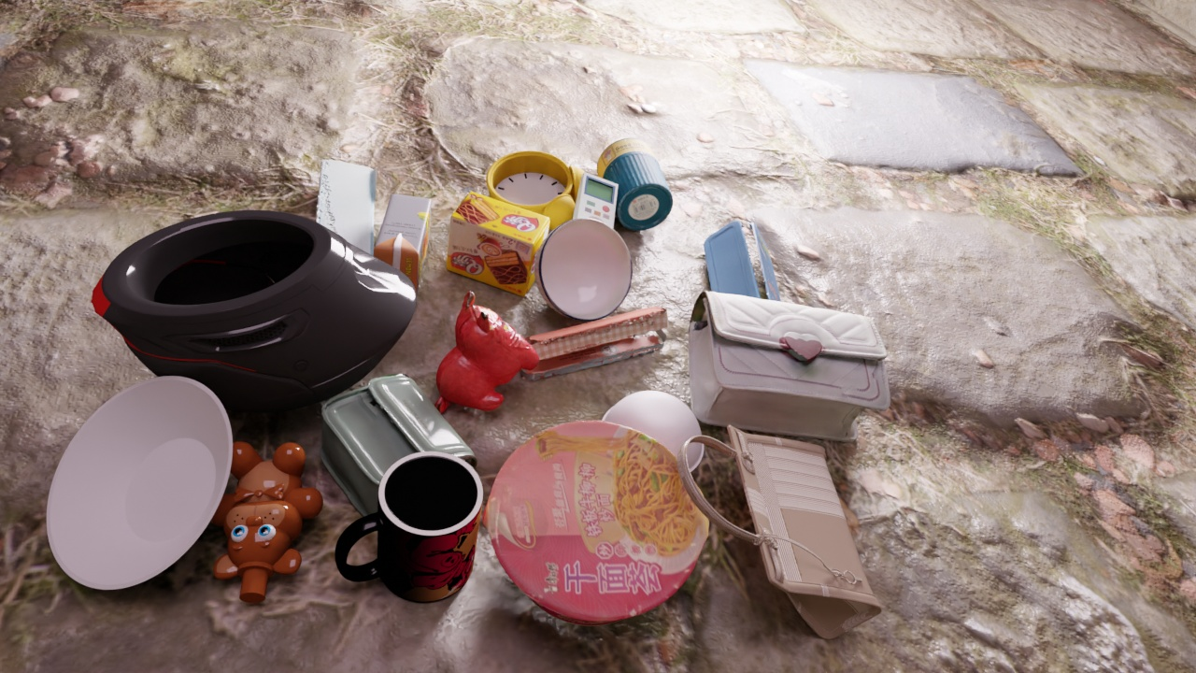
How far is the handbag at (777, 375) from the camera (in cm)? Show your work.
Endpoints: (688, 356), (889, 387)
Physical span ~ 21.9 cm
Span in the image = sqrt((889 - 688)**2 + (387 - 356)**2) = 203 px
Focal length ~ 860 px
Depth = focal length * physical span / span in the image = 860 * 21.9 / 203 = 92.8 cm
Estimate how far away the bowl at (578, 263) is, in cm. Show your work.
Endpoints: (584, 218), (584, 321)
Physical span ~ 12.0 cm
Span in the image = 321 - 218 = 103 px
Depth = focal length * physical span / span in the image = 860 * 12.0 / 103 = 100.2 cm
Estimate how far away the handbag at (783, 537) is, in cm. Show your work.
Endpoints: (695, 436), (868, 620)
Physical span ~ 22.3 cm
Span in the image = sqrt((868 - 695)**2 + (620 - 436)**2) = 253 px
Depth = focal length * physical span / span in the image = 860 * 22.3 / 253 = 75.8 cm
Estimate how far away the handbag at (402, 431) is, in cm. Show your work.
Endpoints: (326, 468), (440, 414)
Physical span ~ 11.6 cm
Span in the image = sqrt((440 - 326)**2 + (468 - 414)**2) = 126 px
Depth = focal length * physical span / span in the image = 860 * 11.6 / 126 = 79.2 cm
